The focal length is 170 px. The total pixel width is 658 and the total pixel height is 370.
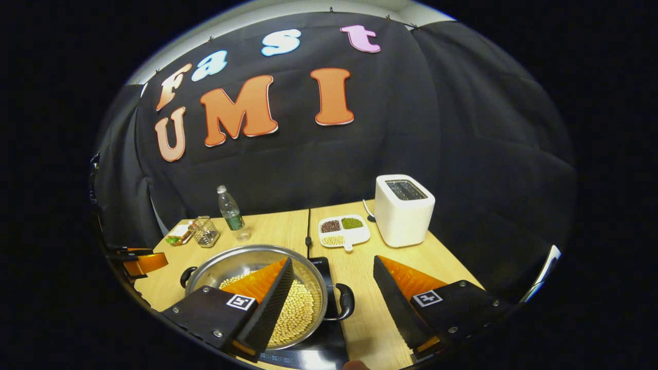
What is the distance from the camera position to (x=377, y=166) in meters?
0.71

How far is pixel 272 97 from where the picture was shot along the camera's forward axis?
54.2 cm

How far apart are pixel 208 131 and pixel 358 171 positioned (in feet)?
2.35

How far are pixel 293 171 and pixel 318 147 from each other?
0.16 m

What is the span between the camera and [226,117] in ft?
1.77

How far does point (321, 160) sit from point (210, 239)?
588 millimetres

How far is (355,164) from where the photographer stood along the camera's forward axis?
697mm

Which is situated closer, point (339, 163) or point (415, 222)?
point (415, 222)

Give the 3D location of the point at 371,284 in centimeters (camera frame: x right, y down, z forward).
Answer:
(9.1, 23.9, 29.5)

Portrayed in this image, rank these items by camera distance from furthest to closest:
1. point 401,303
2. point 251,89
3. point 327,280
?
1. point 251,89
2. point 327,280
3. point 401,303

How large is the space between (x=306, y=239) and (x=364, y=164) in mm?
436

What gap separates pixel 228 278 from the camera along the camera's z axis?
10.21 inches

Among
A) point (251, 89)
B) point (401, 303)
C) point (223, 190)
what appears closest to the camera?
point (401, 303)

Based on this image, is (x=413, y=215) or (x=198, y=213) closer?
(x=413, y=215)

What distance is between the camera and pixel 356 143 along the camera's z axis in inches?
25.98

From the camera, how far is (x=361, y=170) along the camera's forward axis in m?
0.71

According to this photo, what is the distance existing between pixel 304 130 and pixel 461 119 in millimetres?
708

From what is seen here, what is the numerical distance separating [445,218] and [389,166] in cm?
42.6

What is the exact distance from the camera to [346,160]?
0.69m

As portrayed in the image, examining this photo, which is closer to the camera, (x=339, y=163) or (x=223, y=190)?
(x=223, y=190)

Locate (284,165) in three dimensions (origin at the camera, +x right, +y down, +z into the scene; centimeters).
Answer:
(-19.2, -11.1, 66.6)

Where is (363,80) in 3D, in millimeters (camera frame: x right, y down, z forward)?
(139, -518, 548)

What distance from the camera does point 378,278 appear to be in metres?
0.12
